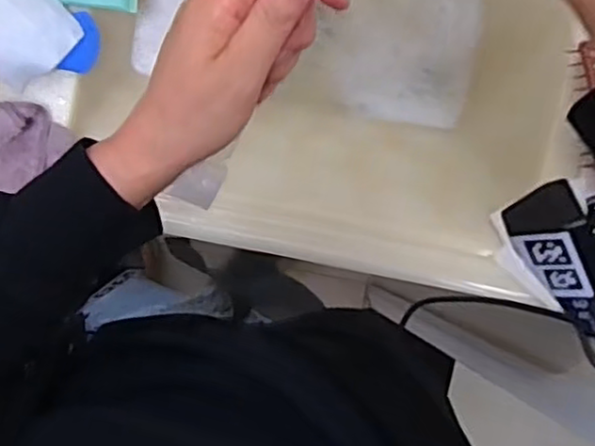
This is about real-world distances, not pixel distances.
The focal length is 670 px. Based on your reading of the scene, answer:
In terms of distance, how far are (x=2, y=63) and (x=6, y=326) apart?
0.335 meters

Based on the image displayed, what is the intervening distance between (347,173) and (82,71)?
0.311 m

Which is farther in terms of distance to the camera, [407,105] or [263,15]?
[407,105]

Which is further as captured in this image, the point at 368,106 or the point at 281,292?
the point at 281,292

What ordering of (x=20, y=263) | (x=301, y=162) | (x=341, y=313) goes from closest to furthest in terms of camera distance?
(x=20, y=263) → (x=341, y=313) → (x=301, y=162)

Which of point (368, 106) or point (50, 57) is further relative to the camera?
point (368, 106)

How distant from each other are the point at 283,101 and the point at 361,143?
113 mm

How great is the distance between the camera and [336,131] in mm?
812

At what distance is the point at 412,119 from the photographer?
0.853 metres

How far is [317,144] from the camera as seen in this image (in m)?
0.797

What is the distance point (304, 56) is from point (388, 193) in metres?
0.200

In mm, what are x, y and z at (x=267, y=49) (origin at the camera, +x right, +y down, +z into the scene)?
(-15, -78, 309)

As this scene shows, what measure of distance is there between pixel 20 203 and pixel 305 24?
0.575 ft

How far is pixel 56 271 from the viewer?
0.370 meters

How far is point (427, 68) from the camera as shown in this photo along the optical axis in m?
0.838

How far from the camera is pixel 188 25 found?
0.304 m

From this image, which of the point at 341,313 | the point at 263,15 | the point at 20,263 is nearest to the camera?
the point at 263,15

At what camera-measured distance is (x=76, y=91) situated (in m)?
0.667

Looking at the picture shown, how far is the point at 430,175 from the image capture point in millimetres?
775

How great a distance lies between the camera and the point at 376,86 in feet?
2.799

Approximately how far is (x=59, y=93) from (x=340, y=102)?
35.1 centimetres

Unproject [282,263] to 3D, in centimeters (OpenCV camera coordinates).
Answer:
(-3.9, 8.8, 146.9)

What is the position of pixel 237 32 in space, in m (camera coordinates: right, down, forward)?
(-0.028, -0.086, 0.307)
